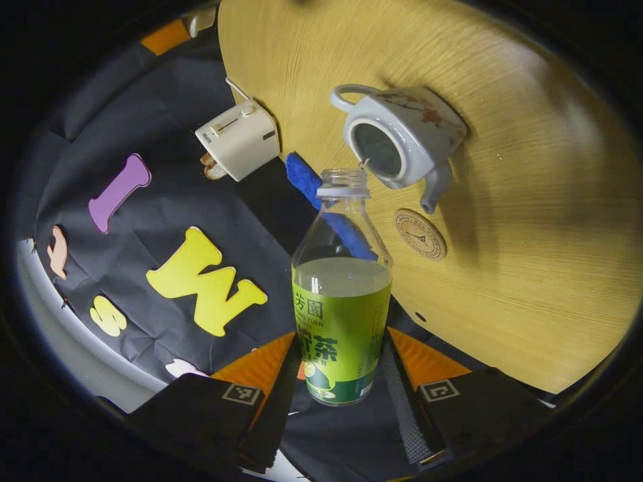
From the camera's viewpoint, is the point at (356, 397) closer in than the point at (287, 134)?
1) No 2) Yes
2) Yes
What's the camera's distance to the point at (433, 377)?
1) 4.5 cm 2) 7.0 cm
2) 7.0 cm
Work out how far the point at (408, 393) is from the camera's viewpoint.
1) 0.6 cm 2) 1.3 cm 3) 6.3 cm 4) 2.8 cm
3) 6.3 cm
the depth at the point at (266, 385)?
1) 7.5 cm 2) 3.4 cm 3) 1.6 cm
1) 7.5 cm
